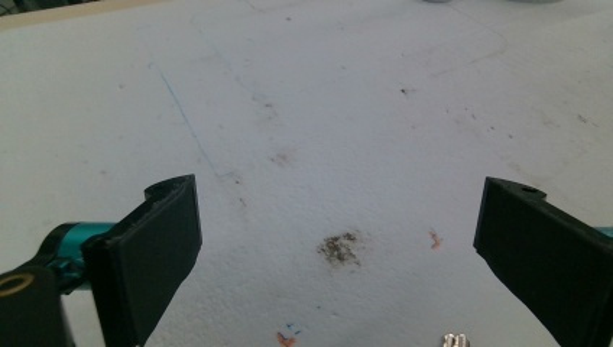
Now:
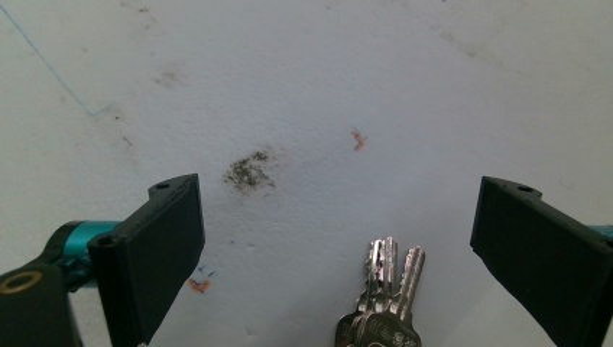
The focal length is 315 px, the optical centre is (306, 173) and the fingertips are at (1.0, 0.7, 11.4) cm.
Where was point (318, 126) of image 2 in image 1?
[401, 221]
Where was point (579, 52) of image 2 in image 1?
out of view
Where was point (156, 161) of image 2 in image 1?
[263, 223]
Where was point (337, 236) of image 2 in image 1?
[413, 323]
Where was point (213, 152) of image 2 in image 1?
[310, 225]
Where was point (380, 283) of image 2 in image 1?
out of view
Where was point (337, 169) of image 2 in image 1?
[415, 262]
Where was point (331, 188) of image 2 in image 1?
[410, 278]
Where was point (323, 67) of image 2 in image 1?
[407, 173]
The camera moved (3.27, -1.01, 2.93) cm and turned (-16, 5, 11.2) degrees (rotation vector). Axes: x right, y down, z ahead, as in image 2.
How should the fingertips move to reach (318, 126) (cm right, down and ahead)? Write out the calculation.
Same point in image 1: (401, 221)
Lens distortion: small
Corrected for the turn = (401, 221) rotated by (16, -5, -11.2) degrees = (371, 116)
Parallax in x = 371 - 318 = 53 px
Pixels from centre = 371 - 306 = 65 px
Depth = (focal length * move right - pixels from centre * move ahead) / parallax = (315 * 3.27 - 65 * 2.93) / 53 = (1030.05 - 190.45) / 53 = 839.6 / 53 = 15.8 cm
Right of the camera = (x - centre x) * depth / focal length = (318 - 306) * 15.8 / 315 = 0.6 cm
Down from the camera = (y - centre y) * depth / focal length = (126 - 173) * 15.8 / 315 = -2.4 cm
Offset = (right, down, depth) - fingertips = (0.6, -2.4, 15.8) - (1.0, 0.7, 11.4) = (-0.4, -3.1, 4.4) cm
Between the fingers? no
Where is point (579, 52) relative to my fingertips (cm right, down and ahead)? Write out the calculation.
Same point in image 1: out of view, so can't triangulate
Estimated depth ~ 18.5 cm
Right of the camera ~ 16.2 cm
Down from the camera ~ -7.2 cm
Offset = (right, down, depth) - fingertips = (16.2, -7.2, 18.5) - (1.0, 0.7, 11.4) = (15.2, -7.9, 7.1) cm
Between the fingers? no
